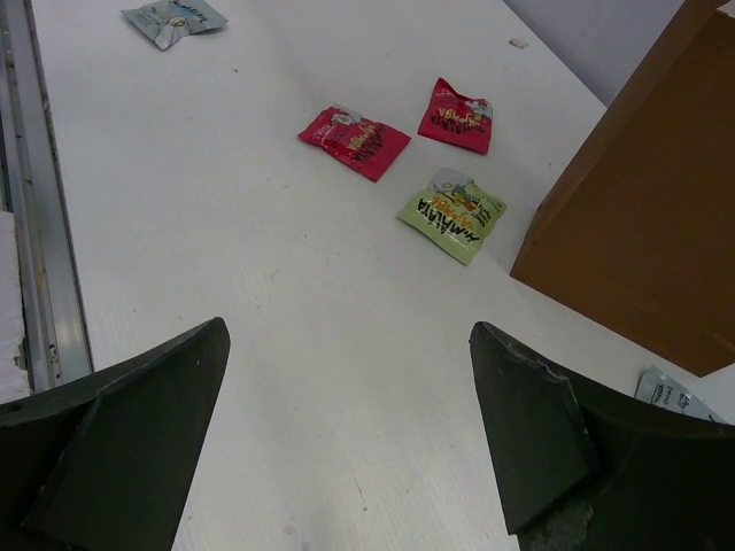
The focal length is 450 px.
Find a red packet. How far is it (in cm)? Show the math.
Position in the image: (363, 144)
Edge pixels: (317, 116), (393, 160)
Span in pixels = sqrt((393 - 317)^2 + (160 - 116)^2) = 88 px
Physical span: about 10.5 cm
Distance = focal length * physical span / span in pixels = 450 * 10.5 / 88 = 53.7 cm
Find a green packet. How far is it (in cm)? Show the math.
Position in the image: (455, 212)
Edge pixels: (424, 190), (487, 235)
Span in pixels = sqrt((487 - 424)^2 + (235 - 190)^2) = 77 px
Physical span: about 8.3 cm
Distance = focal length * physical span / span in pixels = 450 * 8.3 / 77 = 48.5 cm
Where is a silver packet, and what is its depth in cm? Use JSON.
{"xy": [164, 22], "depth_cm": 57.0}
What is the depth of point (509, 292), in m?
0.450
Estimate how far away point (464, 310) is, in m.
0.430
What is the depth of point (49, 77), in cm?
50.1
